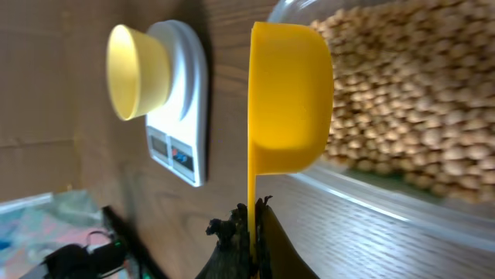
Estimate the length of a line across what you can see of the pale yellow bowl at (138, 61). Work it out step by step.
True size ≈ 10.1 cm
Edges: (138, 31), (138, 116)
Size in pixels = 116 - 31 = 85 px
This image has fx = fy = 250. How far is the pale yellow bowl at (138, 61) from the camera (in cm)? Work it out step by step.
Distance = focal length · true size / size in pixels = 250 · 10.1 / 85 = 29.7 cm
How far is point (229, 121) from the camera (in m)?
0.308
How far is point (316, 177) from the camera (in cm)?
14.9
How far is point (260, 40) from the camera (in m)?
0.091
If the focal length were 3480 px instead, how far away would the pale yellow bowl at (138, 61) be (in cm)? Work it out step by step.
Distance = focal length · true size / size in pixels = 3480 · 10.1 / 85 = 413.5 cm
